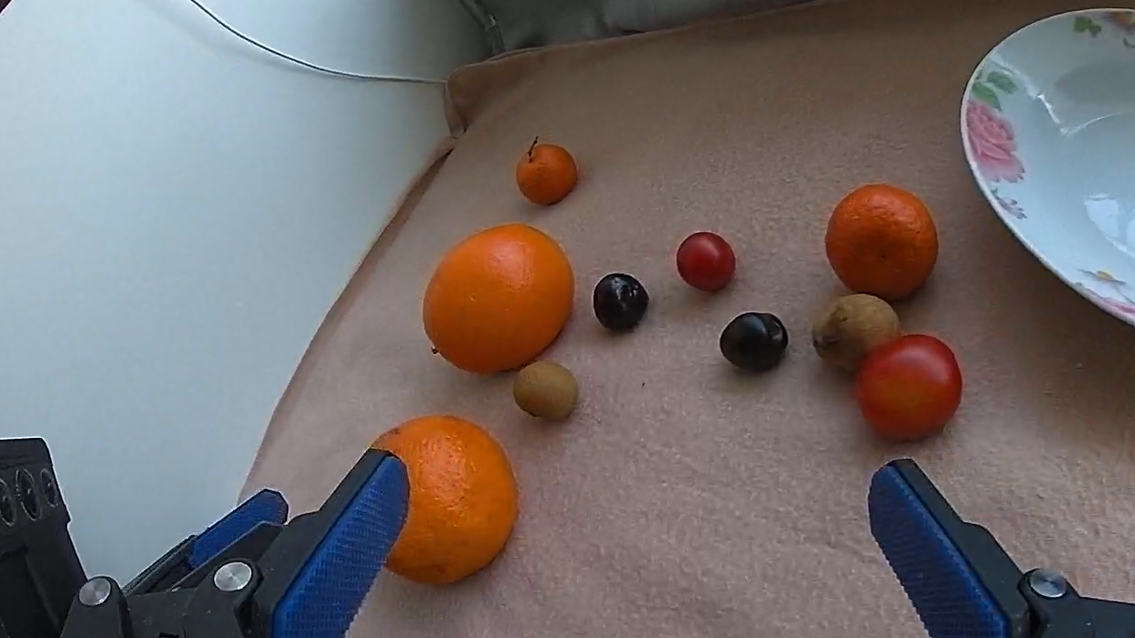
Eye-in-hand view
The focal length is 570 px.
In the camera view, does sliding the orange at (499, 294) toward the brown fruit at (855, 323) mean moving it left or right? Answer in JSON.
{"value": "right"}
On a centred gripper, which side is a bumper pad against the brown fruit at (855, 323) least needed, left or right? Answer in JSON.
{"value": "left"}
